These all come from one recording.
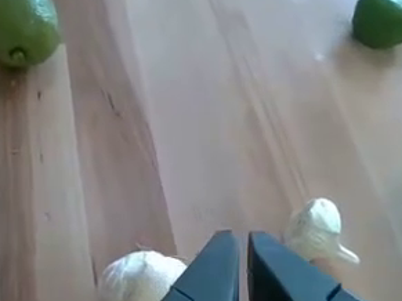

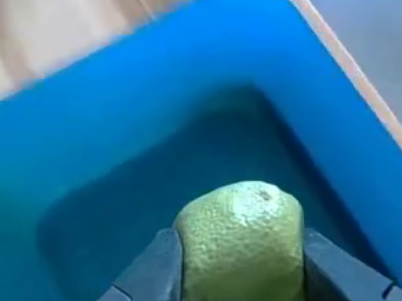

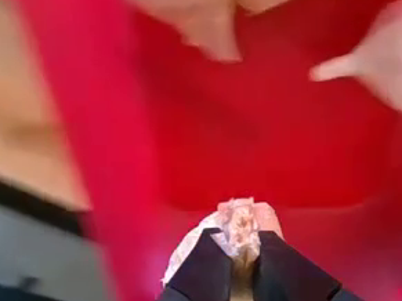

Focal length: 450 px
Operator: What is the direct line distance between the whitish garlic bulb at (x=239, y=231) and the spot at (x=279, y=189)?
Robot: 12.1 cm
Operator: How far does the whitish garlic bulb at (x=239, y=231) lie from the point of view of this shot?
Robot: 10.0 cm
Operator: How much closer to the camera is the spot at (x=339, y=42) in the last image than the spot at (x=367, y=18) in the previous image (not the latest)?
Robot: 80.6 cm
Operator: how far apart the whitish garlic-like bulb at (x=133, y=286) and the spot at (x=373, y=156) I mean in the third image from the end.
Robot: 19.1 cm
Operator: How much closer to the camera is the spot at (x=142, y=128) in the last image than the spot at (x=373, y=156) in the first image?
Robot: 10.7 cm
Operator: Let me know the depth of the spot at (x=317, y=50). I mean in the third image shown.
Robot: 16.9 cm
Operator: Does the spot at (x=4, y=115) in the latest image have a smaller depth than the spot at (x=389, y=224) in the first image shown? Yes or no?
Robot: yes
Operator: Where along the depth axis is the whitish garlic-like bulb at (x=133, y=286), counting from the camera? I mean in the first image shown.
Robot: 18.3 cm
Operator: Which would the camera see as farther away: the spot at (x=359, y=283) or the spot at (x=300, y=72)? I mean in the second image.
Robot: the spot at (x=300, y=72)
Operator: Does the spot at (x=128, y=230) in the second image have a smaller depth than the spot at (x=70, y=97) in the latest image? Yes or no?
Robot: no
